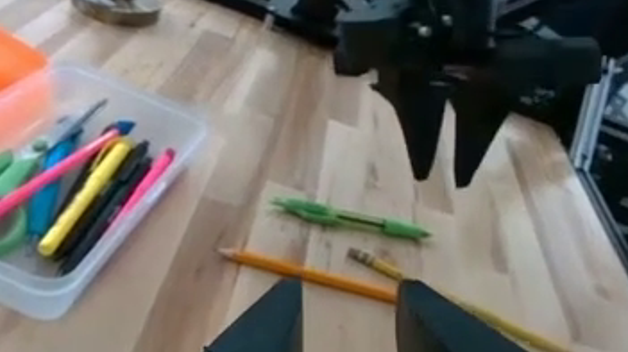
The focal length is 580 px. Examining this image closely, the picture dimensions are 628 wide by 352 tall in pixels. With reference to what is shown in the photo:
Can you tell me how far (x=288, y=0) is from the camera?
78.9 centimetres

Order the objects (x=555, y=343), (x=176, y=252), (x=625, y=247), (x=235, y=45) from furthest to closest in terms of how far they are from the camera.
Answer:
1. (x=235, y=45)
2. (x=625, y=247)
3. (x=555, y=343)
4. (x=176, y=252)

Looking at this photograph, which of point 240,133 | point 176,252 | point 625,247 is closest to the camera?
point 176,252

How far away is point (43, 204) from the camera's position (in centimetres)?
35.6

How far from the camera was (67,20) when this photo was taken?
1.951 feet

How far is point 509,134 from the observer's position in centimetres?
74.1

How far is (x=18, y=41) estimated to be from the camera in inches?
18.30

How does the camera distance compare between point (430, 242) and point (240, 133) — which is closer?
point (430, 242)

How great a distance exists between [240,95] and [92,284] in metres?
0.296

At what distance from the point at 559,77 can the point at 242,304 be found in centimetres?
23.2

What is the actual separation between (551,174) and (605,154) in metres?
0.192

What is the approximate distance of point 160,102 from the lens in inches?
18.31

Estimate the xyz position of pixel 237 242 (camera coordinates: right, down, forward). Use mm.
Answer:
(-55, 47, 411)

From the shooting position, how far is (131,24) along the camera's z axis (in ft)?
2.071

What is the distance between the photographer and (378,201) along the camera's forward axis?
516 mm

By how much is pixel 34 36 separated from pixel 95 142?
202mm

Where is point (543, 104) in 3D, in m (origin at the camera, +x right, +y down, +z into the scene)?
(0.315, -0.098, 0.808)

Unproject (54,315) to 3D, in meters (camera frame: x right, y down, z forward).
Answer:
(-0.141, 0.076, 0.308)

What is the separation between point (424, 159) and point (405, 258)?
0.276 feet

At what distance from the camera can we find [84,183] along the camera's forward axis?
392 millimetres

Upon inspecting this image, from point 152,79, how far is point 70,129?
153 millimetres

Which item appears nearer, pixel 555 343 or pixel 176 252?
pixel 176 252
